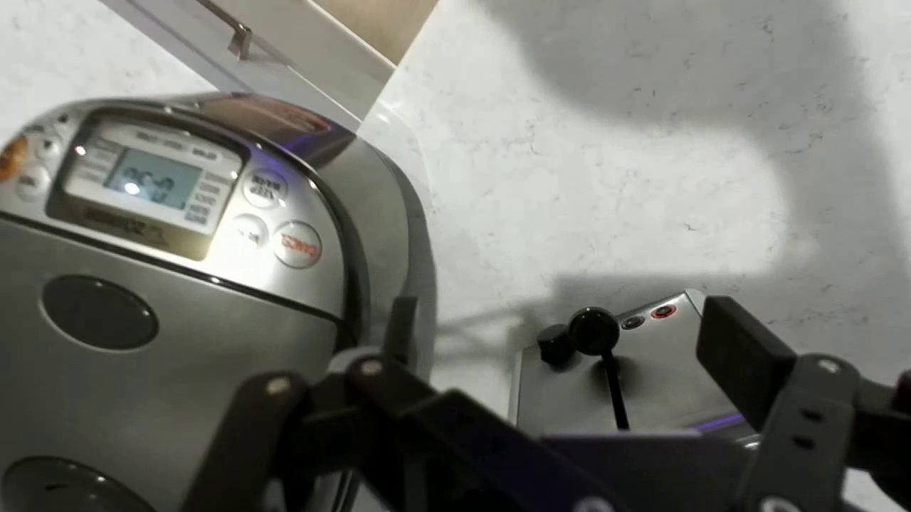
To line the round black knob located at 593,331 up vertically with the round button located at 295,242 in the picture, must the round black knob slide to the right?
no
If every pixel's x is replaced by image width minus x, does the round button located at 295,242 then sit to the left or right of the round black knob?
right
